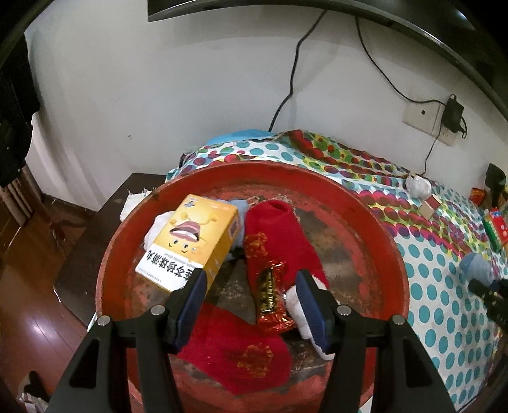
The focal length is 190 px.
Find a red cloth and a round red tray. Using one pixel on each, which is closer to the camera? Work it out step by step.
Red cloth: at (274, 234), depth ≈ 17.4 cm
Round red tray: at (362, 263), depth ≈ 20.3 cm
Comparison: 17.4 < 20.3
Closer to the camera: red cloth
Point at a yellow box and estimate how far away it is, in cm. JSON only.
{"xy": [196, 238], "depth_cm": 14.1}
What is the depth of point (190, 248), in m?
0.136
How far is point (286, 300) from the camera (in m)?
0.156
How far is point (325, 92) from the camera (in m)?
0.305
